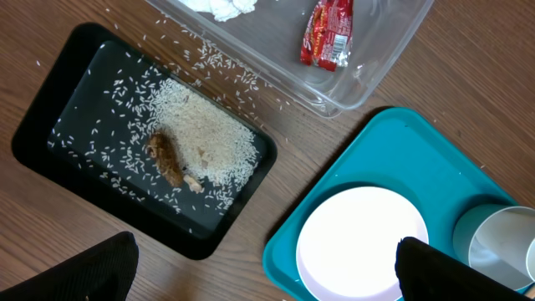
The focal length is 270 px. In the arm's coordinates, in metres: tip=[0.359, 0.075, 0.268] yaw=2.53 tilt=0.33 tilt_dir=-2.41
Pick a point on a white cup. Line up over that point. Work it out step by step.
White cup: pixel (506, 232)
Where the gripper would land: (251, 149)
Error right in the image ≈ 0.315 m
Error up in the image ≈ -0.095 m
Image right, in the arm's axes = (cos(yaw), sin(yaw)) = (cos(2.53), sin(2.53)) = (-0.819, 0.574)
Image up, in the arm's axes = (-sin(yaw), cos(yaw)) = (-0.574, -0.819)
Move = error right × image right + error up × image up = 0.315 × (-0.819, 0.574) + (-0.095) × (-0.574, -0.819) = (-0.203, 0.259) m
New position = tip + move = (0.359, 0.075) + (-0.203, 0.259) = (0.156, 0.334) m
Length of the move = √((-0.203)² + 0.259²) = 0.329 m
Lined up before the move (within 0.02 m)? 0.329 ≥ 0.02, so no
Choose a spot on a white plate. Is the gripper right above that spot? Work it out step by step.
White plate: pixel (355, 228)
Where the gripper would land: (251, 149)
Error right in the image ≈ 0.149 m
Error up in the image ≈ -0.114 m
Image right, in the arm's axes = (cos(yaw), sin(yaw)) = (cos(2.53), sin(2.53)) = (-0.819, 0.574)
Image up, in the arm's axes = (-sin(yaw), cos(yaw)) = (-0.574, -0.819)
Move = error right × image right + error up × image up = 0.149 × (-0.819, 0.574) + (-0.114) × (-0.574, -0.819) = (-0.057, 0.179) m
New position = tip + move = (0.359, 0.075) + (-0.057, 0.179) = (0.302, 0.254) m
Length of the move = √((-0.057)² + 0.179²) = 0.188 m
Lined up (within 0.02 m)? 0.188 ≥ 0.02, so no
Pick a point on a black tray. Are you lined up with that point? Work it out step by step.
Black tray: pixel (71, 99)
Where the gripper would land: (251, 149)
Error right in the image ≈ -0.230 m
Error up in the image ≈ 0.063 m
Image right, in the arm's axes = (cos(yaw), sin(yaw)) = (cos(2.53), sin(2.53)) = (-0.819, 0.574)
Image up, in the arm's axes = (-sin(yaw), cos(yaw)) = (-0.574, -0.819)
Move = error right × image right + error up × image up = -0.230 × (-0.819, 0.574) + 0.063 × (-0.574, -0.819) = (0.152, -0.184) m
New position = tip + move = (0.359, 0.075) + (0.152, -0.184) = (0.511, -0.109) m
Length of the move = √(0.152² + (-0.184)²) = 0.239 m
Lined up (within 0.02 m)? 0.239 ≥ 0.02, so no
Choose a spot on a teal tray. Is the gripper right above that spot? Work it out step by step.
Teal tray: pixel (399, 158)
Where the gripper would land: (251, 149)
Error right in the image ≈ 0.208 m
Error up in the image ≈ -0.012 m
Image right, in the arm's axes = (cos(yaw), sin(yaw)) = (cos(2.53), sin(2.53)) = (-0.819, 0.574)
Image up, in the arm's axes = (-sin(yaw), cos(yaw)) = (-0.574, -0.819)
Move = error right × image right + error up × image up = 0.208 × (-0.819, 0.574) + (-0.012) × (-0.574, -0.819) = (-0.163, 0.129) m
New position = tip + move = (0.359, 0.075) + (-0.163, 0.129) = (0.196, 0.204) m
Length of the move = √((-0.163)² + 0.129²) = 0.208 m
Lined up (within 0.02 m)? 0.208 ≥ 0.02, so no
